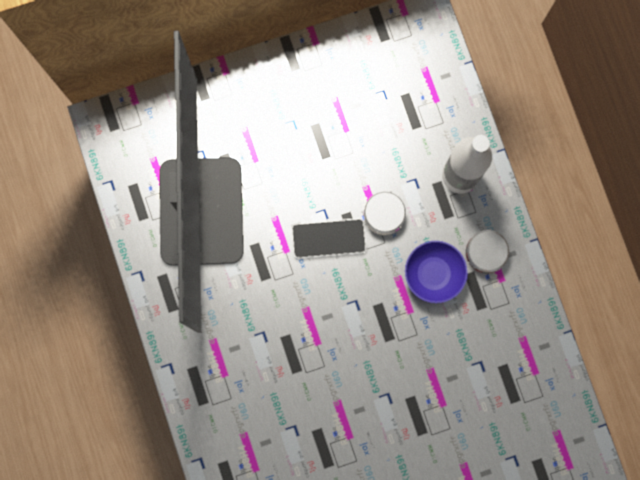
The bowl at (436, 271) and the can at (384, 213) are sixteen centimetres apart.
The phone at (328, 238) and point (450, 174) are twenty-eight centimetres apart.
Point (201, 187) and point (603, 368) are one hundred twenty-two centimetres apart.
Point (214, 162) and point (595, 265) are one hundred fifteen centimetres apart.
